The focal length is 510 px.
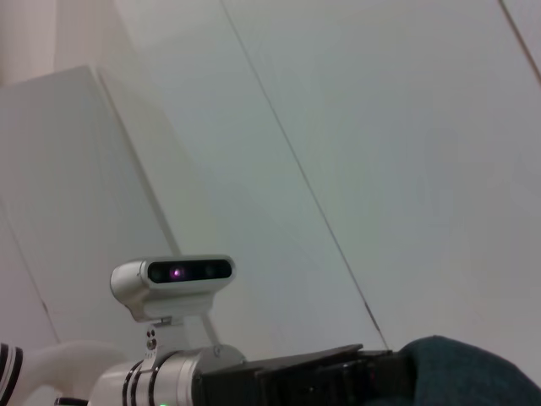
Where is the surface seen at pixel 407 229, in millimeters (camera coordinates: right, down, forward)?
(146, 27, 566)

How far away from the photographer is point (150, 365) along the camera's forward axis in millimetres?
350

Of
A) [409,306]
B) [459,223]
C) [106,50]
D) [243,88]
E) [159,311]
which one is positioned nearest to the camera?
[159,311]

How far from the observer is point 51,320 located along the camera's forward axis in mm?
1294

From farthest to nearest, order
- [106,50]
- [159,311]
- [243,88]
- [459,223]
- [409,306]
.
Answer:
1. [106,50]
2. [243,88]
3. [409,306]
4. [459,223]
5. [159,311]

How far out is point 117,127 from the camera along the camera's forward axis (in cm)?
139.4

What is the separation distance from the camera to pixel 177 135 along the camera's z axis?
994mm

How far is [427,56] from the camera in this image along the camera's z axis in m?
0.471

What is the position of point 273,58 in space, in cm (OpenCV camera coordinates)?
(-0.3, -18.8, 65.8)

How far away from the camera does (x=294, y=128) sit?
67.1cm

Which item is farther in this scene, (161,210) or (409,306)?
(161,210)

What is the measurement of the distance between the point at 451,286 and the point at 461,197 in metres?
0.105

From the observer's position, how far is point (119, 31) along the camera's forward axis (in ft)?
3.769

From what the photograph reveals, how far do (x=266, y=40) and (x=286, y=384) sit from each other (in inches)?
19.44

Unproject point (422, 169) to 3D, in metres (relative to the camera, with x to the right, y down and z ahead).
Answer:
(0.148, -0.036, 0.520)

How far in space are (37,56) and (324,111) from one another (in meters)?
1.627

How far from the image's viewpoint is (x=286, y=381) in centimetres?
26.7

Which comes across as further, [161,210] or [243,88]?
[161,210]

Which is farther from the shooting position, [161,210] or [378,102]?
[161,210]

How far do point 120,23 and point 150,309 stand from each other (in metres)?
0.952

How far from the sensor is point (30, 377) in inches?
15.33

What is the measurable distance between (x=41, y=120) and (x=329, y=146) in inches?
39.49

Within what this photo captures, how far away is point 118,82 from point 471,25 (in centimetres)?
102.2
